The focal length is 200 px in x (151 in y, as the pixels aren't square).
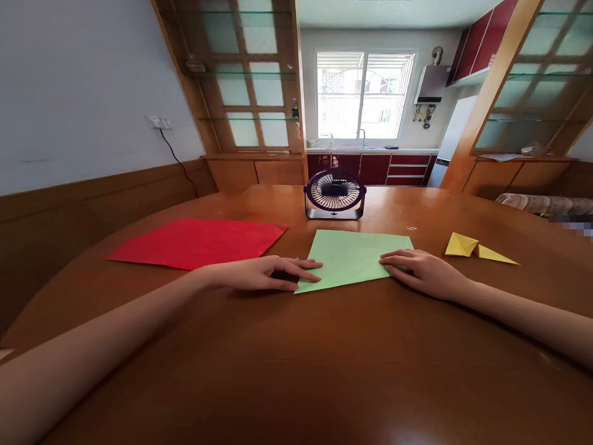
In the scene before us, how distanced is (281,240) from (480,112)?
2135 millimetres

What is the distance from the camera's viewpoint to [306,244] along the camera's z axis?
1.393ft

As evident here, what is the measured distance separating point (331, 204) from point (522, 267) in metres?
0.43

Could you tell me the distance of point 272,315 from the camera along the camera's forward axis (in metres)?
0.27

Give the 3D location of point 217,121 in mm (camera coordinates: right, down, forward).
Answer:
(-660, -1164, 1857)

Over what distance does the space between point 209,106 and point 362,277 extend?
219.5 centimetres

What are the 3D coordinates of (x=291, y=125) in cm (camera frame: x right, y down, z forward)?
(-2.7, -110.3, 173.3)

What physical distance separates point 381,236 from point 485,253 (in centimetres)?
20.1

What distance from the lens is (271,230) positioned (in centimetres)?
49.7

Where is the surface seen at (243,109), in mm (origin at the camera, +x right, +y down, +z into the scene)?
(-428, -1275, 1783)

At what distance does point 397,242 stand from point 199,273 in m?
0.36

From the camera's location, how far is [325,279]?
31.9cm

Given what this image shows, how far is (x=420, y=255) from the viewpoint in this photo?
0.28 m

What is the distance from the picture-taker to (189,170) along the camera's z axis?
1.66m

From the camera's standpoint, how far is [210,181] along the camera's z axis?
1976 millimetres

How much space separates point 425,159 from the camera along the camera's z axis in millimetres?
2865

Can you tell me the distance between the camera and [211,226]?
1.780 feet
